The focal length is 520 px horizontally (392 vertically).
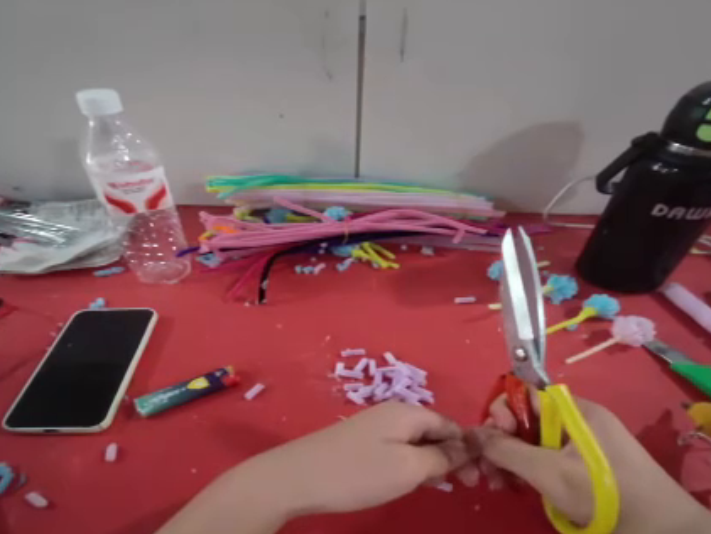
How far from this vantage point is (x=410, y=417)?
270 millimetres

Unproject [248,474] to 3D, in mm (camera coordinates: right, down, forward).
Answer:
(-50, 130, 230)

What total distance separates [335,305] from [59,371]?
0.813ft

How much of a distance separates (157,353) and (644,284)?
462 mm

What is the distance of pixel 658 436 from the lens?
37.0 cm

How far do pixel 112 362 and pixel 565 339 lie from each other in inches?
15.29

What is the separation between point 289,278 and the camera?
1.759 ft

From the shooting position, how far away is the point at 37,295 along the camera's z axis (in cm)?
51.1

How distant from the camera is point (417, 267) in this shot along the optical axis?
56.3 centimetres

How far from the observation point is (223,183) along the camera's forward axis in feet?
1.94

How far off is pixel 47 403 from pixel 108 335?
3.66 inches

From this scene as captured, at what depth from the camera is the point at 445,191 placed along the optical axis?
25.34 inches

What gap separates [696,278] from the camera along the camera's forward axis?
55.3 cm

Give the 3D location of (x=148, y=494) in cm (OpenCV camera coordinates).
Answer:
(-13.3, 19.4, 31.0)

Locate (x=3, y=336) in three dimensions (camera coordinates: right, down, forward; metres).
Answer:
(-0.315, 0.083, 0.448)

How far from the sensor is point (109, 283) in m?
0.53
